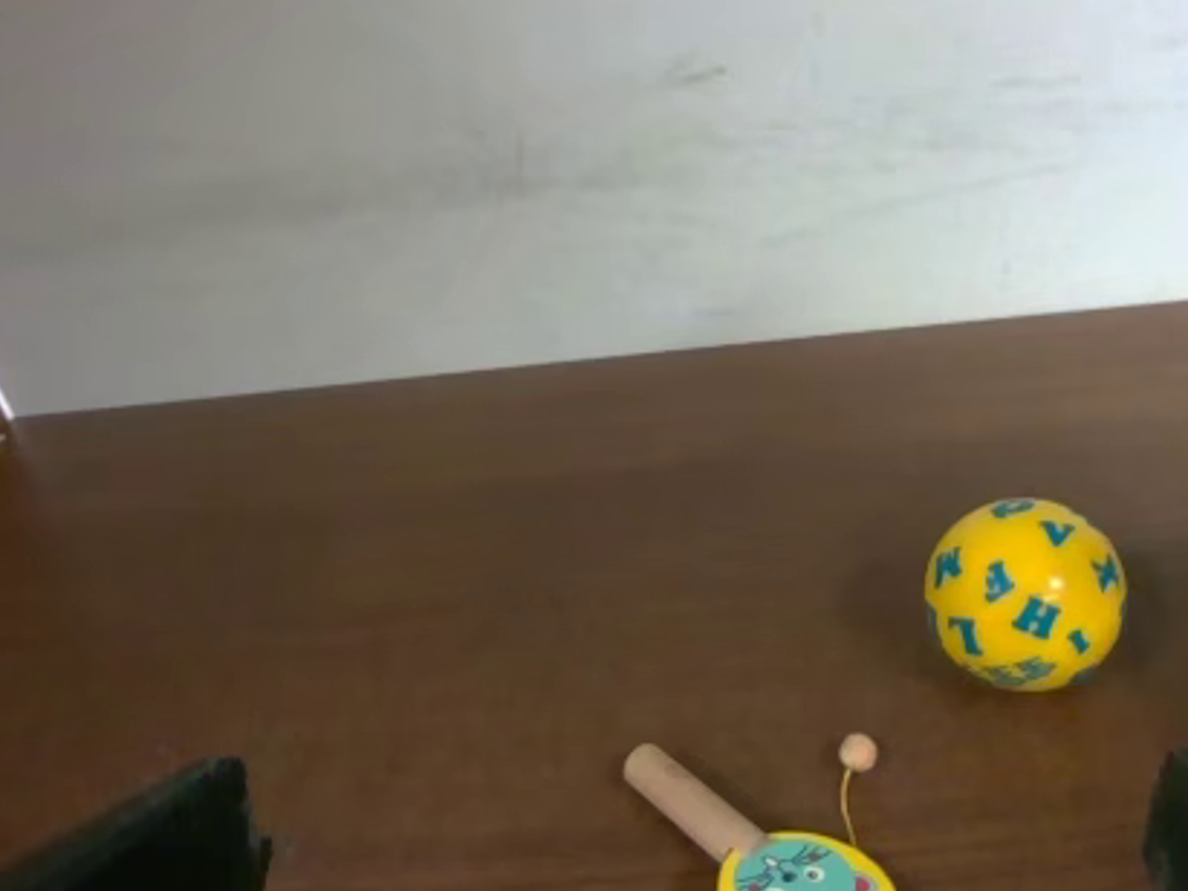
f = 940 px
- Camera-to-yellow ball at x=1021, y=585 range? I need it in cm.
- 31.4 centimeters
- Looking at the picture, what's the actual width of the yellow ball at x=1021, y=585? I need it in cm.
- 6.7 centimeters
